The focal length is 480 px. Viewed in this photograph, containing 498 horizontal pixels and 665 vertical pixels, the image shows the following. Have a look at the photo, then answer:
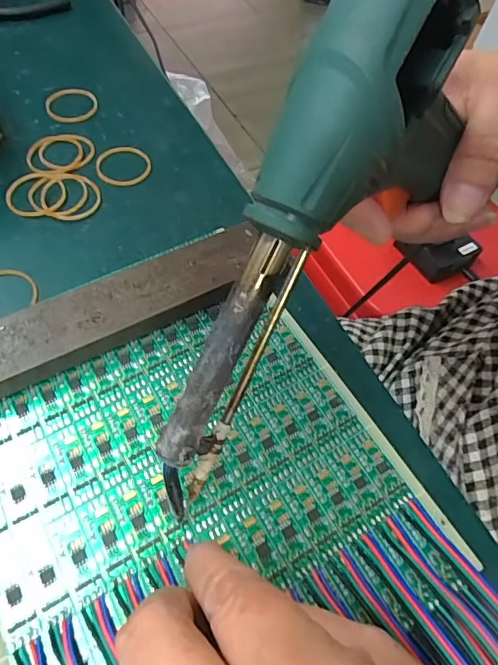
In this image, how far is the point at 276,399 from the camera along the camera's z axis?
0.220 meters

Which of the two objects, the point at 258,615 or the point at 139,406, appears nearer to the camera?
the point at 258,615

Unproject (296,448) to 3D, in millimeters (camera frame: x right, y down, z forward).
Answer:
(20, 49, 210)

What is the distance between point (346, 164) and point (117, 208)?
16.6cm

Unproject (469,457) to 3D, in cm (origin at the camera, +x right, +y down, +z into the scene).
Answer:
(11.8, 6.6, 27.0)

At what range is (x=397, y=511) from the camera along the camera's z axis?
201mm

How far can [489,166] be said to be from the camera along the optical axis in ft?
0.614

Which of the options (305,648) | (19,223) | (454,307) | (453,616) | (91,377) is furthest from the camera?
(454,307)

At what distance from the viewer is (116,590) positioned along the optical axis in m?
0.178

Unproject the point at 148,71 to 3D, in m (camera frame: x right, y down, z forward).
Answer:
(-0.073, -0.190, 0.337)

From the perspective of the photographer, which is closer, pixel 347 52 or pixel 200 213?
pixel 347 52

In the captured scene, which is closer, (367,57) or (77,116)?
(367,57)

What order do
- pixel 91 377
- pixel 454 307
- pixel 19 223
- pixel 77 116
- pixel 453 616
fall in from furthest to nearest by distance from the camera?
pixel 454 307, pixel 77 116, pixel 19 223, pixel 91 377, pixel 453 616

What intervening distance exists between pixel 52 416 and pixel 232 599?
114 millimetres

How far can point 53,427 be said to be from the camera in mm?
204

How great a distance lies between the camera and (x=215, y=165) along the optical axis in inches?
11.44

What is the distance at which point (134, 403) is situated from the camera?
212 millimetres

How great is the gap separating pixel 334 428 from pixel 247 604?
0.321ft

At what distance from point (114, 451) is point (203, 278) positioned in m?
0.087

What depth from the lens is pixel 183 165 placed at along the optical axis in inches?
11.39

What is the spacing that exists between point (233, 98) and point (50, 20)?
4.443 feet

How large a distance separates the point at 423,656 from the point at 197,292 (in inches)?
6.37

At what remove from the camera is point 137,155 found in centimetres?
28.8
